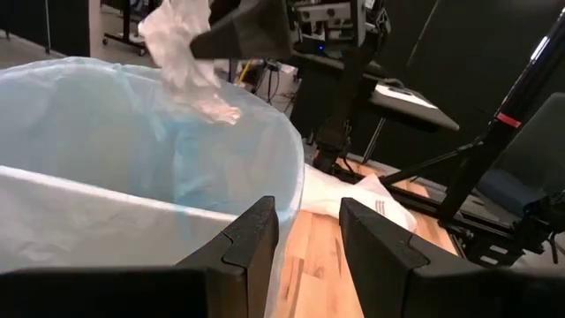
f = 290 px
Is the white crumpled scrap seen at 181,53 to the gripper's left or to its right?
left
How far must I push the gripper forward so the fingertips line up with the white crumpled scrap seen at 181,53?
about 12.3 cm
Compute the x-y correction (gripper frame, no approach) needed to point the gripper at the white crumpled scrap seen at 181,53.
8.5 cm to the left and 5.9 cm up
